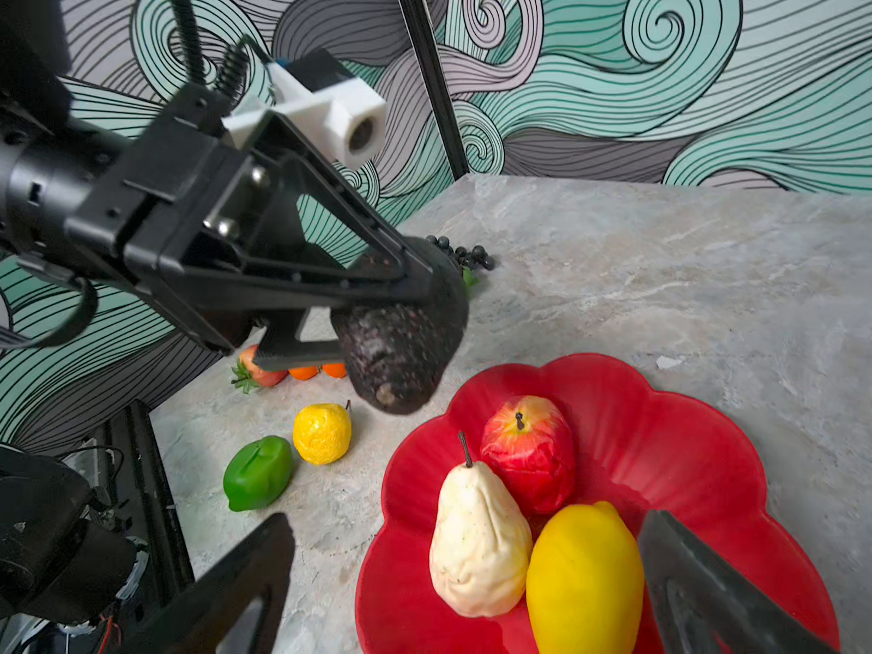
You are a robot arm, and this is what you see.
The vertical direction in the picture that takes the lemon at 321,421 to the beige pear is down.
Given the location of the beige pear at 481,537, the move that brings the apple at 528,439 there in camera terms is 3.3 cm to the left, 4.3 cm down and 3.3 cm back.
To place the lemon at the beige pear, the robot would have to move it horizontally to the right in the image.
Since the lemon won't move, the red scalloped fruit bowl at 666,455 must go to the left in the image to meet it.
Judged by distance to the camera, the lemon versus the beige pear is farther.
